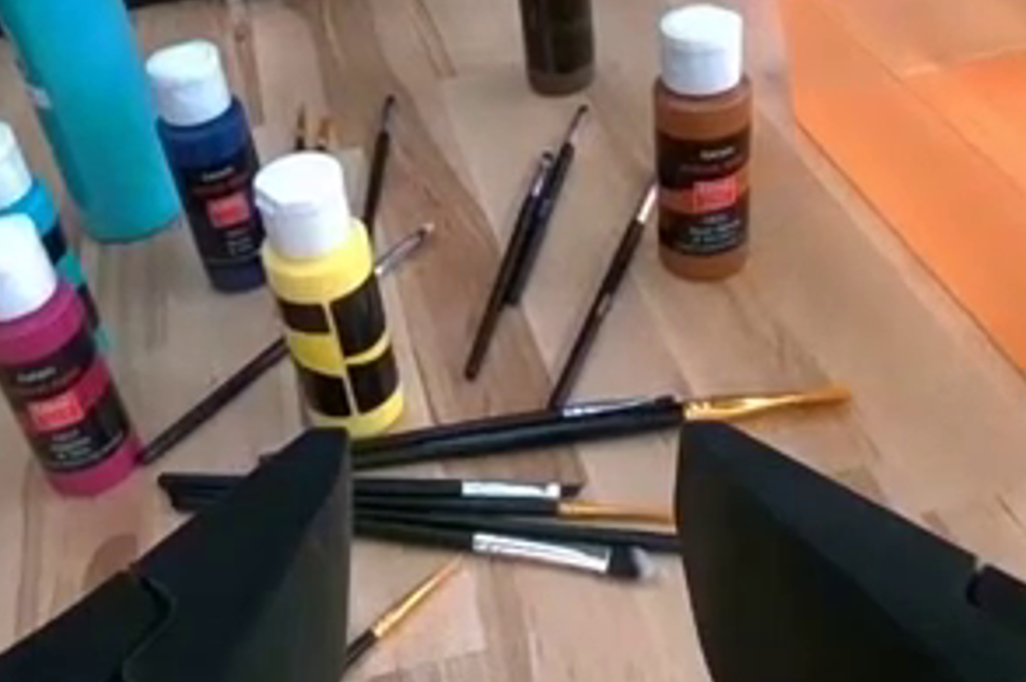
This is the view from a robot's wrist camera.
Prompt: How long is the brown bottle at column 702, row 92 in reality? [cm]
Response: 10.1cm.

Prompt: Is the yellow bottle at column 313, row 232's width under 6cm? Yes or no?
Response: Yes.

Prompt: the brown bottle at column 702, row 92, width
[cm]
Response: 3.2cm.

